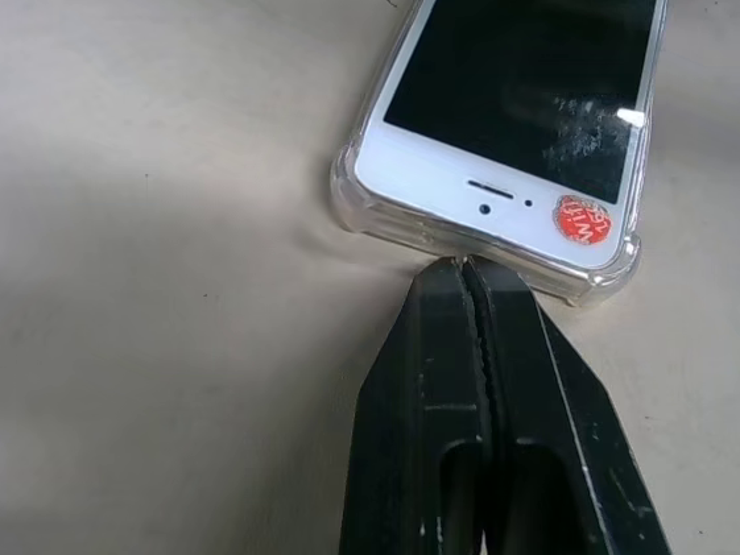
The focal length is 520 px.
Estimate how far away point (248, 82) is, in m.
0.11
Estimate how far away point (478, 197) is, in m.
0.10
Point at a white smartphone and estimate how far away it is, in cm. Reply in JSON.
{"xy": [508, 117], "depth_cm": 10.9}
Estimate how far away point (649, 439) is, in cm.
9.5
